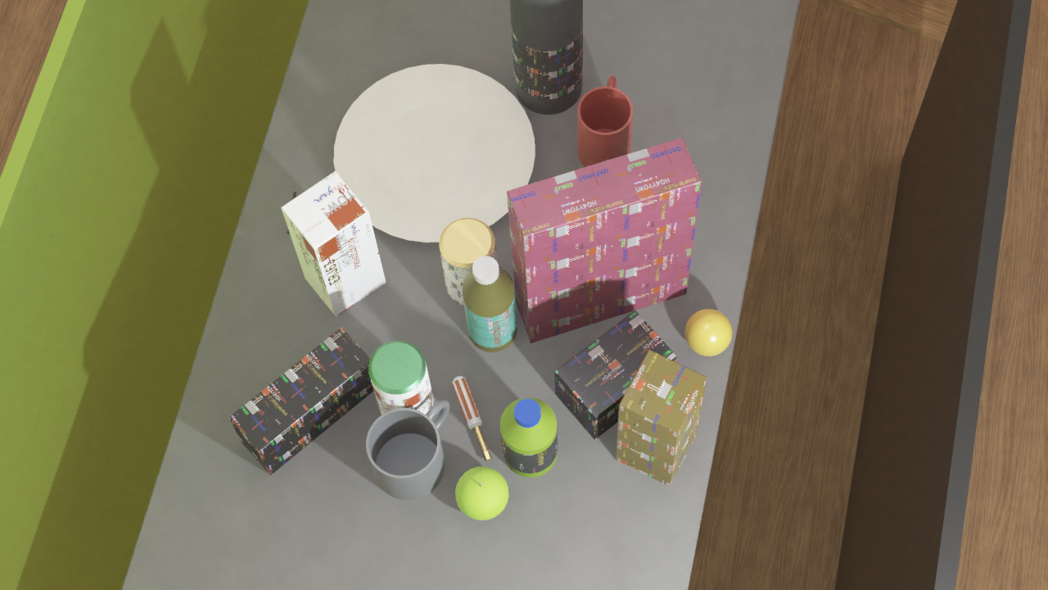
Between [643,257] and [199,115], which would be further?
[199,115]

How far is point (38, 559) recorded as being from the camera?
2206 millimetres

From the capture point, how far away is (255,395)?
2.168 meters

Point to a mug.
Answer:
(603, 118)

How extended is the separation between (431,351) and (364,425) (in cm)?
12.3

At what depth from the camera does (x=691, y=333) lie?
7.008ft

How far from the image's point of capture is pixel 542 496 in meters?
2.106

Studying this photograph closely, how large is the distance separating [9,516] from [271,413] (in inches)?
13.07

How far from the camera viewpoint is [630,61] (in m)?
2.342

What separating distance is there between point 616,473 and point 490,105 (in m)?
0.518

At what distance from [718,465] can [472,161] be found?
87.3 cm

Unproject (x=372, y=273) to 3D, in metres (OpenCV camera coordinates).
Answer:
(-0.185, -0.026, 2.175)

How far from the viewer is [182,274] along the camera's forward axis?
2562 millimetres

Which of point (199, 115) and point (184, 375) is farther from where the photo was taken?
point (184, 375)

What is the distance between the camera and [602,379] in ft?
6.824

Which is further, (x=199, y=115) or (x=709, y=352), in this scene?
(x=199, y=115)

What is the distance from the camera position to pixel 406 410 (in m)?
2.067

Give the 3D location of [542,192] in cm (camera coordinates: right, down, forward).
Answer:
(2.0, -11.0, 193.0)
